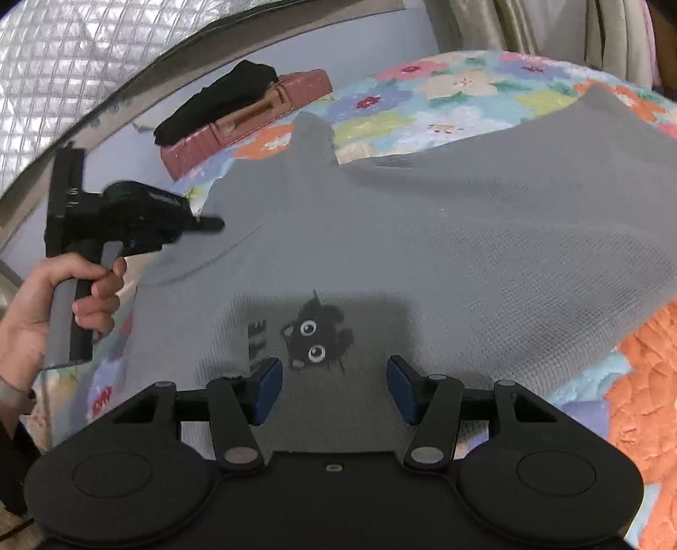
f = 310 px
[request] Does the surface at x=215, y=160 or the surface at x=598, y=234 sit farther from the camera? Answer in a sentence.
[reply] It would be the surface at x=215, y=160.
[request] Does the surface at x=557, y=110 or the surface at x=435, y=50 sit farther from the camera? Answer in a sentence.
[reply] It would be the surface at x=435, y=50.
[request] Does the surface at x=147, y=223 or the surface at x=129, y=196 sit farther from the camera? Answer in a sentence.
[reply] It would be the surface at x=147, y=223.
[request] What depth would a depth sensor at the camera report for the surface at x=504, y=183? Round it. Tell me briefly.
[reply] 0.21 m.
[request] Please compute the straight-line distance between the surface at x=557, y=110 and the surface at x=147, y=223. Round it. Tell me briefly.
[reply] Around 0.49 m, point to point.
